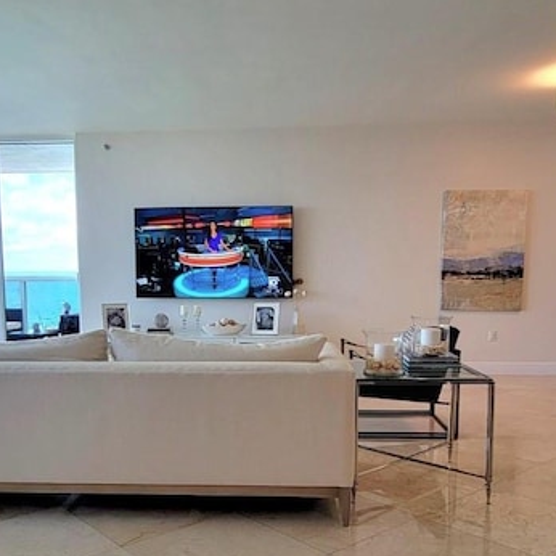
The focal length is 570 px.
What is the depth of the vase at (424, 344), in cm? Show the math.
Endpoints: (401, 355), (457, 355)
Actual size ~ 32.0 cm
Size in the image = 457 - 401 = 56 px
Depth = focal length * actual size / size in the image = 570 * 32.0 / 56 = 325.7 cm
